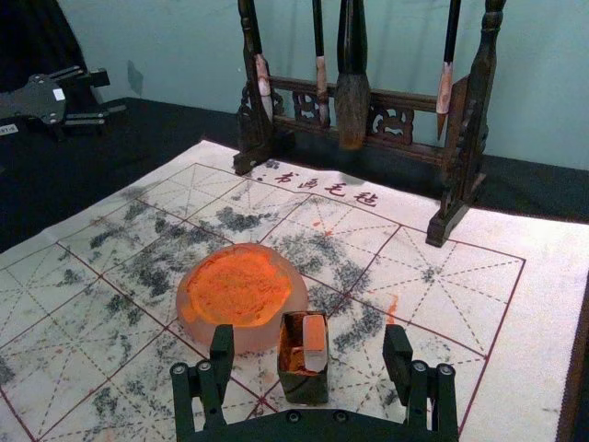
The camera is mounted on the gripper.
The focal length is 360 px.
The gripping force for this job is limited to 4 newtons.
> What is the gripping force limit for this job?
4 newtons.
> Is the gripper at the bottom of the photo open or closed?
It is open.
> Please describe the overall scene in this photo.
A pale mat printed with red grid lines and marked with dark smudges lies on a black-covered table. On it are a round dish holding an orange substance, a small upright object with a dark, patterned side, and a dark wooden stand from which several brushes hang. A gripper reaches in from the bottom edge, and part of another dark mechanical device is visible at the left.
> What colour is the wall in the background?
Pale blue-green.
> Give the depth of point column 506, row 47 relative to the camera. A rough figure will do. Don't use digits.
Thirty-four centimetres
